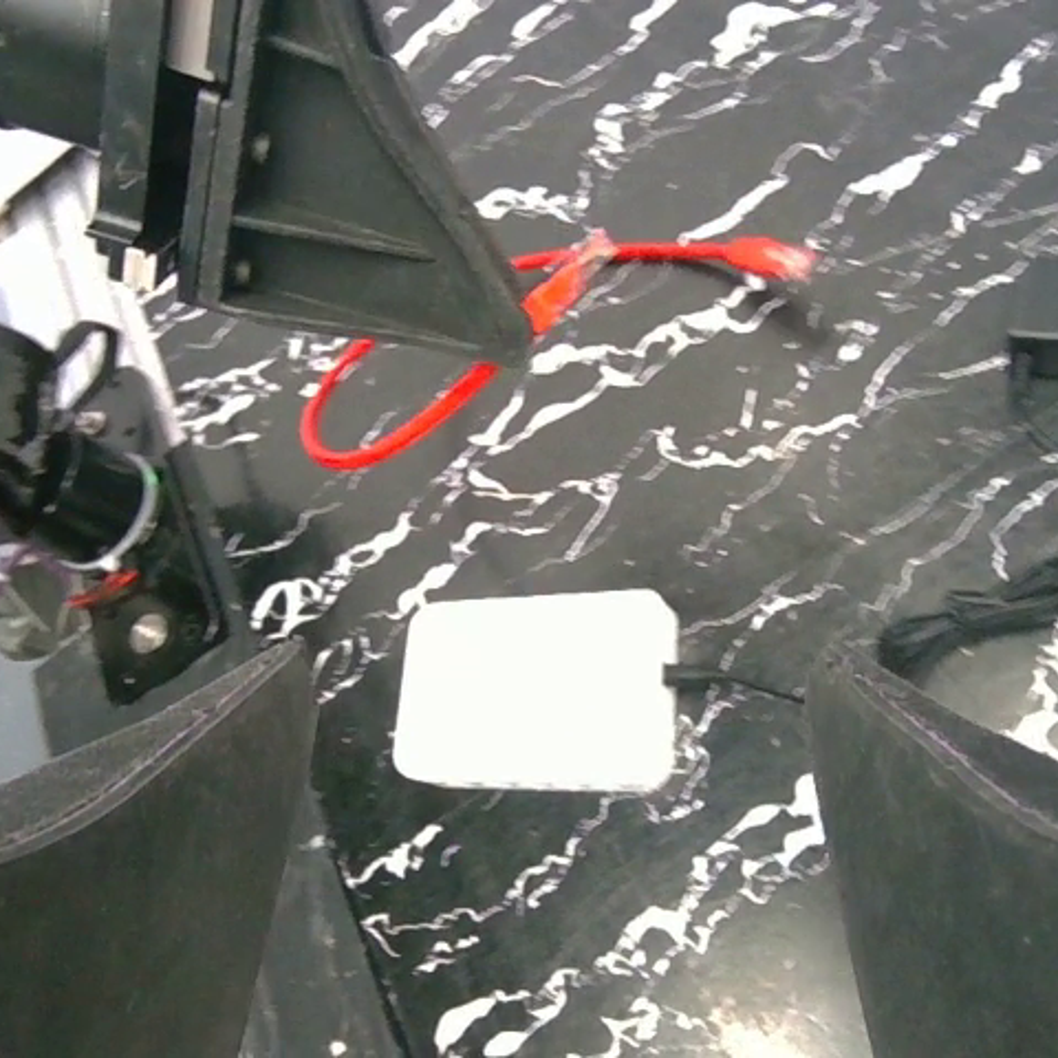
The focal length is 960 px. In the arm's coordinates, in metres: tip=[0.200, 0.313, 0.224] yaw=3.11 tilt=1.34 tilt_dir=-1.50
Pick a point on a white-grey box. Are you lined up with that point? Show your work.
White-grey box: at (538, 688)
Going straight down, the gripper lands at: (778, 835)
Gap right in the picture ≈ -0.078 m
Gap up in the picture ≈ 0.055 m
Picture right, in the arm's axes = (cos(yaw), sin(yaw)) = (cos(3.11), sin(3.11)) = (-1.000, 0.032)
Picture up, in the arm's axes = (-sin(yaw), cos(yaw)) = (-0.032, -1.000)
Move = gap right · picture right + gap up · picture up = -0.078 · (-1.000, 0.032) + 0.055 · (-0.032, -1.000) = (0.076, -0.057) m
New position = tip + move = (0.200, 0.313) + (0.076, -0.057) = (0.276, 0.256) m
Distance to move = √(0.076² + (-0.057)²) = 0.095 m
Lined up (within 0.02 m)? 0.095 ≥ 0.02, so no
